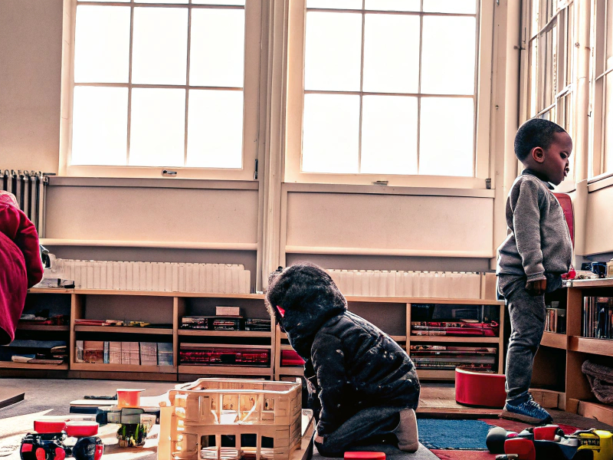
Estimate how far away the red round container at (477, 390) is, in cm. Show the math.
Edge pixels: (454, 387), (505, 387)
Real size ≈ 25.0 cm
Apparent size = 505 − 454 = 51 px
Focal length ≈ 860 px
Depth = focal length × real size ÷ apparent size = 860 × 25.0 ÷ 51 = 421.6 cm
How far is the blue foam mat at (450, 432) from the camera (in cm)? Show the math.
Edge pixels: (418, 433), (486, 435)
Real size ≈ 27.5 cm
Apparent size = √((486 − 418)² + (435 − 433)²) = 68 px
Depth = focal length × real size ÷ apparent size = 860 × 27.5 ÷ 68 = 347.8 cm
